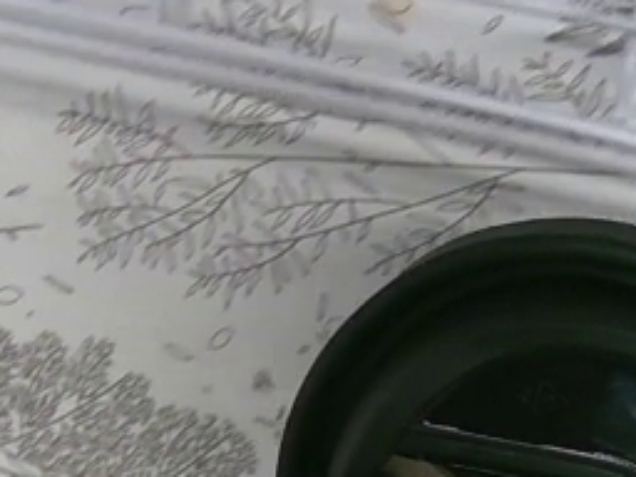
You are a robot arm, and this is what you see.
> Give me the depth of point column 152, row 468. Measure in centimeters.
26.0 cm.
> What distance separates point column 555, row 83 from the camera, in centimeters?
24.5 cm.
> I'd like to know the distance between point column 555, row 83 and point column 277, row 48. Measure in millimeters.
70 mm.
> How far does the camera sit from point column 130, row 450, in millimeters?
261 mm.
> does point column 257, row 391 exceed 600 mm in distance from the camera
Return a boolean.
False
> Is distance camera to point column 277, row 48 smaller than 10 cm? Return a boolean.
False
